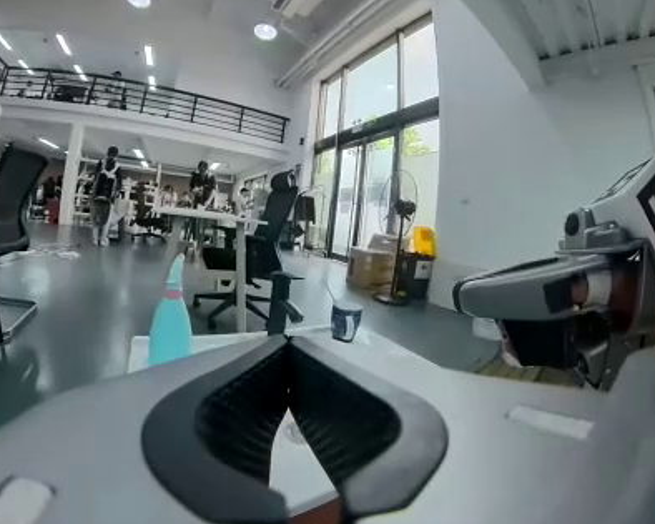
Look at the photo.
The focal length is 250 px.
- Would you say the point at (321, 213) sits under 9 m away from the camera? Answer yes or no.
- Yes
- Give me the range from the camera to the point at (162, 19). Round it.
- 3.2 m
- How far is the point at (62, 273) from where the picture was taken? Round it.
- 1.5 m
